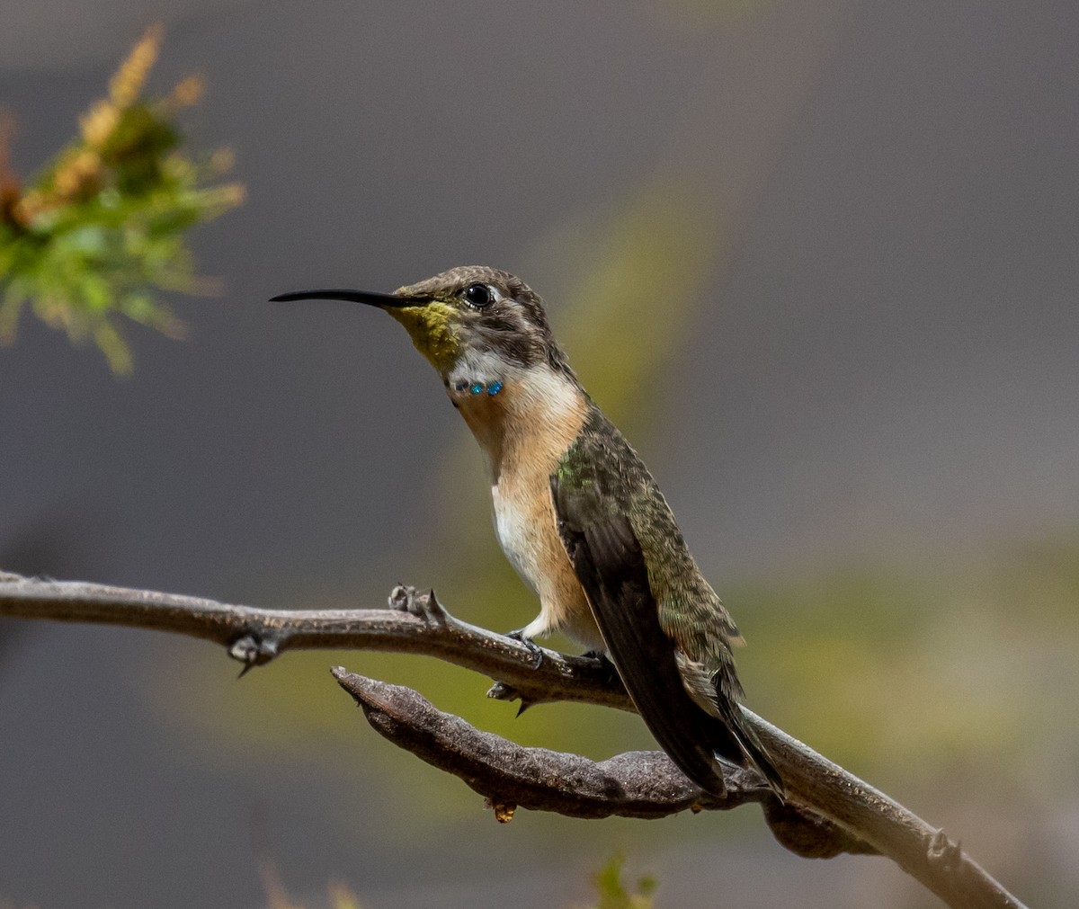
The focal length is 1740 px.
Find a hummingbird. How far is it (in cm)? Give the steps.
Position in the image: (579, 516)
Endpoints: (437, 274), (778, 792)
Apparent size = √((778 − 437)² + (792 − 274)²) = 620 px
True size ≈ 7.5 cm
Depth = focal length × true size ÷ apparent size = 1740 × 7.5 ÷ 620 = 21.0 cm
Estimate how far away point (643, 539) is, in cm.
21.2
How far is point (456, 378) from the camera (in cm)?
20.6
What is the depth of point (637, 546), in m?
0.21
